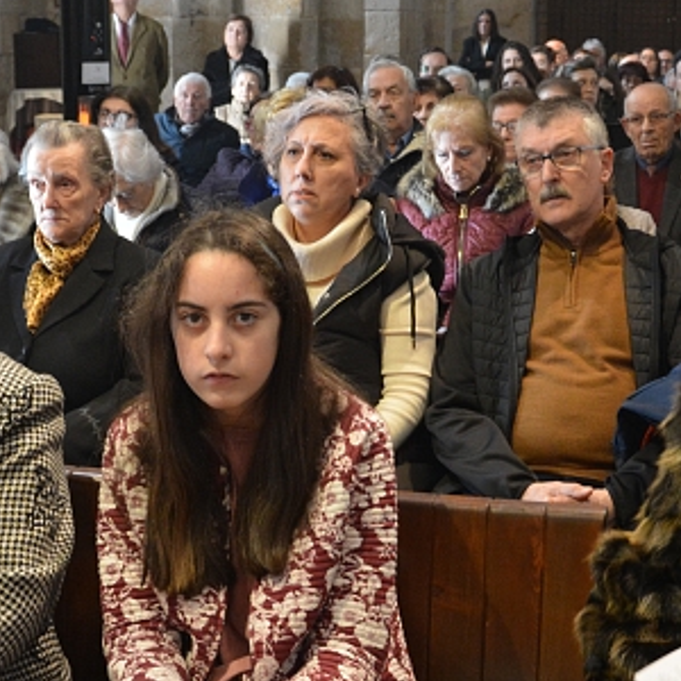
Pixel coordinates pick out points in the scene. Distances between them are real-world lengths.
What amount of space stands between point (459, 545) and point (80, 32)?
5.23 metres

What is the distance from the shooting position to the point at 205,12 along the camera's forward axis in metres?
12.1

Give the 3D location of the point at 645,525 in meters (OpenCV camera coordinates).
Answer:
(0.52, 0.31, 2.96)

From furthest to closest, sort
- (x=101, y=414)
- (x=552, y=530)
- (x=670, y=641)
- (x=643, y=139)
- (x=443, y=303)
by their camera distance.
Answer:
(x=643, y=139)
(x=443, y=303)
(x=101, y=414)
(x=552, y=530)
(x=670, y=641)

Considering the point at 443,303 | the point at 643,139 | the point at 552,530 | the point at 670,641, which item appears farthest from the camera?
the point at 643,139

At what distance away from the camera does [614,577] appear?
9.73ft

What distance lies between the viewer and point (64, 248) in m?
4.67

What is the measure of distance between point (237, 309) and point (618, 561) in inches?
30.7

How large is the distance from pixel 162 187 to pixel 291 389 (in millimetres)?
3132

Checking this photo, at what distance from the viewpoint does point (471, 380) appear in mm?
4415

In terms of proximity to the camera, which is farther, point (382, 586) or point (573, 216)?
point (573, 216)

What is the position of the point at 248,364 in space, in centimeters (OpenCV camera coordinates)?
(-16, 4, 299)

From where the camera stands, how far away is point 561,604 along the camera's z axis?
3.43 metres

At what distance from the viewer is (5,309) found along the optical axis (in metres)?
4.64

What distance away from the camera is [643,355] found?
4.29 metres

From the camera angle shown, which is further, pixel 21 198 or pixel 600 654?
pixel 21 198

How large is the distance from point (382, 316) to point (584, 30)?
1656 cm

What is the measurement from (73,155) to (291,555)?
203 cm

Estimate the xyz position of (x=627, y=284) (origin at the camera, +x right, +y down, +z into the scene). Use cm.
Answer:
(72, -14, 436)

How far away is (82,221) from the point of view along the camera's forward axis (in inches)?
185

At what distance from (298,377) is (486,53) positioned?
12.4 meters

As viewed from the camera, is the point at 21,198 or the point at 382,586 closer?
the point at 382,586

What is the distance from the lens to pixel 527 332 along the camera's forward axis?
437 centimetres
